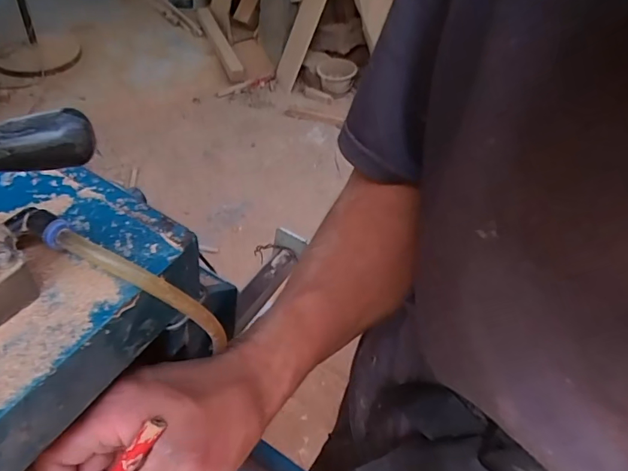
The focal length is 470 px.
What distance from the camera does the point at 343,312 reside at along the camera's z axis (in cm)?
31.8

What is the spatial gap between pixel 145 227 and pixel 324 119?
6.450 feet

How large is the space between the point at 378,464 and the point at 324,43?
2.09 m

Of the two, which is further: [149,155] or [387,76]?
[149,155]

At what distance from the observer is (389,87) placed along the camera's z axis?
1.055 ft

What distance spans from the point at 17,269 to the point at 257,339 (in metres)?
0.14

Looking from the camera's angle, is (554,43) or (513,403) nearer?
(554,43)

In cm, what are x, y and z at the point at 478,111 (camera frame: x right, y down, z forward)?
(7.5, -5.8, 24.0)

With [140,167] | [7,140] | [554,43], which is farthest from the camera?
[140,167]

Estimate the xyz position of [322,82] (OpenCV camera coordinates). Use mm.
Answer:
(21, -696, 2204)

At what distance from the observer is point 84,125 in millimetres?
134

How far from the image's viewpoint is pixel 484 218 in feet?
0.81

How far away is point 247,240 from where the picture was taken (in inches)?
65.50

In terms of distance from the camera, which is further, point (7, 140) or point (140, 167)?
point (140, 167)

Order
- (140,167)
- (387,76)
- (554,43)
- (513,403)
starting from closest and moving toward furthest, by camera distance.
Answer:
(554,43), (513,403), (387,76), (140,167)

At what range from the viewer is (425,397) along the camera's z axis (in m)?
0.33

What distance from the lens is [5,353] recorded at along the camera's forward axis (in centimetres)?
16.5

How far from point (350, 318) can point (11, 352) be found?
0.692 feet

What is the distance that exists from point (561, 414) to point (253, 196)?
5.253 ft

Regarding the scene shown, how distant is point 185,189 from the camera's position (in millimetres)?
1778

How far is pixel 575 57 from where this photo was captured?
0.21 m

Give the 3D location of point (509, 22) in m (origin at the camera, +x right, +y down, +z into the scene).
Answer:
(0.080, -0.090, 0.221)

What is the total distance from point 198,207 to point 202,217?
4.2 cm
